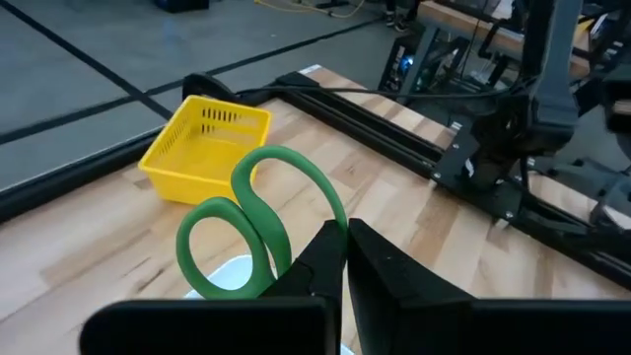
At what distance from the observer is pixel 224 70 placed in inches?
95.05

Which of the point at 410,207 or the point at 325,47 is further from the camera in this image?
the point at 325,47

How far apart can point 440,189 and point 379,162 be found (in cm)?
10.0

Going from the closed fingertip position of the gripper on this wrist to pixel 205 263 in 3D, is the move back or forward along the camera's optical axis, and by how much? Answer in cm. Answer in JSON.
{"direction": "forward", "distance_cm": 20.3}

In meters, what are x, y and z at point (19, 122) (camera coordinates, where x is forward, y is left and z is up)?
(1.568, 1.480, 0.287)

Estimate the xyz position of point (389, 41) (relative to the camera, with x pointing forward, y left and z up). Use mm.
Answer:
(3683, -838, 1606)

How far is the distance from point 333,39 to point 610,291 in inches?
134.75

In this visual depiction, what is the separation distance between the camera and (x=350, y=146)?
51.3 cm

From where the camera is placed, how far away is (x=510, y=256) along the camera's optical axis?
0.40 meters

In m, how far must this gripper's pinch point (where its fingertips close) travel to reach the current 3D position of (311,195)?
0.30

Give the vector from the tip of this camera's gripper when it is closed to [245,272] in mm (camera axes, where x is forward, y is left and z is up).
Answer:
(129, 64, -50)

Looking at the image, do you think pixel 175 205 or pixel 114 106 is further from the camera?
pixel 114 106

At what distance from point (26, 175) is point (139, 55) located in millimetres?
1311

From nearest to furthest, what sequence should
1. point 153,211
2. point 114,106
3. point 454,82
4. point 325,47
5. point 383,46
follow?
point 153,211 → point 114,106 → point 454,82 → point 325,47 → point 383,46

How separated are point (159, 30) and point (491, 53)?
2602mm

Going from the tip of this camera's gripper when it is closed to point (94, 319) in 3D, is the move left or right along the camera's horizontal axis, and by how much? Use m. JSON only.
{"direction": "left", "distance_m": 0.035}

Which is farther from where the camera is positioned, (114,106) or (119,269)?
(114,106)

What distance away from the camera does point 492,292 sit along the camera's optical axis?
35.8cm

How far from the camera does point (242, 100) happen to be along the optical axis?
1.675ft

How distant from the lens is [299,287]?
0.06 metres

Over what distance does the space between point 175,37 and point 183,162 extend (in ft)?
9.00

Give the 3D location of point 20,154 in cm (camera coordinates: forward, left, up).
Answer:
(142.6, 134.2, 11.9)

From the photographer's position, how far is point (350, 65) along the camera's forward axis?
9.713 ft

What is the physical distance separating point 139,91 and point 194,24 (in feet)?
4.35

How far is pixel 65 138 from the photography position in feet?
5.11

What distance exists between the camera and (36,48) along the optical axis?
2095 millimetres

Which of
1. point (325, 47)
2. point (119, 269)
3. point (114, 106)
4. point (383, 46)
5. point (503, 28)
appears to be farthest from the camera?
point (383, 46)
